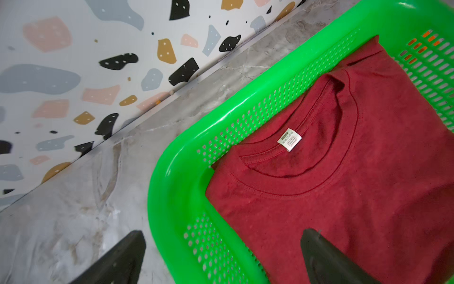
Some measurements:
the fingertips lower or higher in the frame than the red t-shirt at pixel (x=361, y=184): lower
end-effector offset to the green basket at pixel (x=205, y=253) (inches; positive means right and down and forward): (-0.7, 2.5, 1.1)
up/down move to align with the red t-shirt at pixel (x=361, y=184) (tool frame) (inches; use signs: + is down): 1.2
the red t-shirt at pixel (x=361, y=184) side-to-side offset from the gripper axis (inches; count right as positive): 6.3
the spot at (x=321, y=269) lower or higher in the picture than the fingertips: lower
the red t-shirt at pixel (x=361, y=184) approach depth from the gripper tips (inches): 3.3
